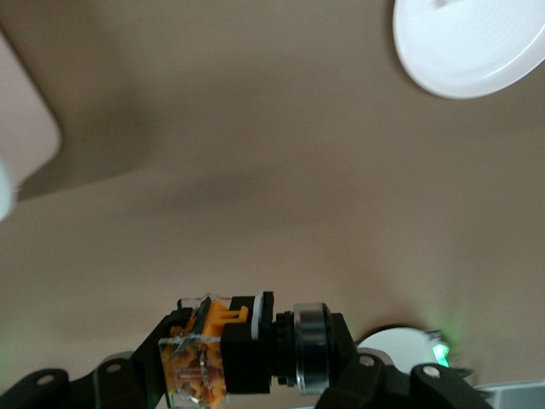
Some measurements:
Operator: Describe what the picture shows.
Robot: A black and silver device with an orange part in a clear housing sits between black gripper parts, in front of a plain beige-brown surface with a white round object and other pale objects near the edges.
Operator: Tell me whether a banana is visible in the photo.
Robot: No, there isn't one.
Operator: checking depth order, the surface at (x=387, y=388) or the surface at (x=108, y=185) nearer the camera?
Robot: the surface at (x=387, y=388)
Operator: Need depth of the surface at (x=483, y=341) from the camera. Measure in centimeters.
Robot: 61.3 centimetres
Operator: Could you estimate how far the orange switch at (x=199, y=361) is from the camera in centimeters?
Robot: 12.2 centimetres
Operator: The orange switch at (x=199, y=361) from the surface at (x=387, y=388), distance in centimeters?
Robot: 6.6 centimetres
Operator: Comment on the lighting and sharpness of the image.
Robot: The lighting is dim and uneven with soft shadows, and the image is somewhat soft.
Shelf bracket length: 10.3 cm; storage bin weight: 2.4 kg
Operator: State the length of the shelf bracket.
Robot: The shelf bracket is 10.3 cm long.
